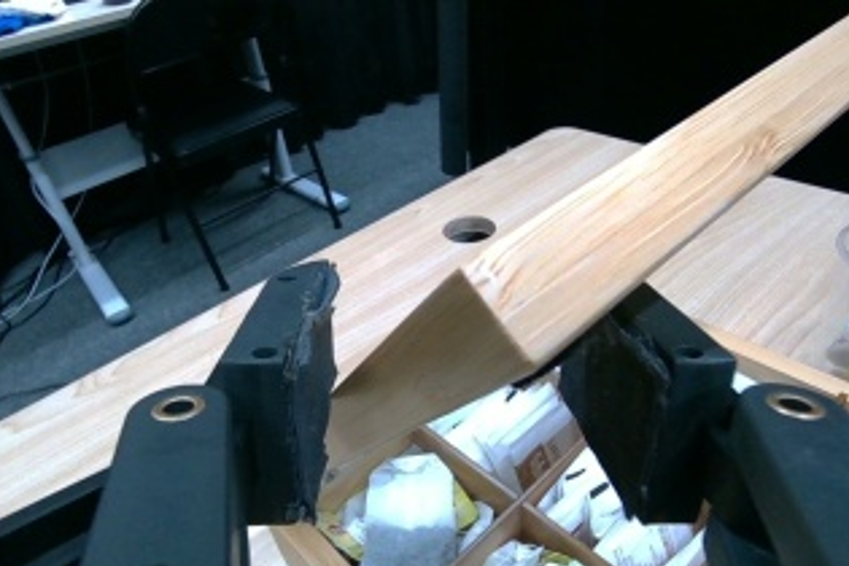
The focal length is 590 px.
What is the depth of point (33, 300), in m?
1.82
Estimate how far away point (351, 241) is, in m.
0.56
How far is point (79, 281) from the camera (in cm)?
187.9
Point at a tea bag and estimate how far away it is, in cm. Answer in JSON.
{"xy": [411, 521], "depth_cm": 24.8}
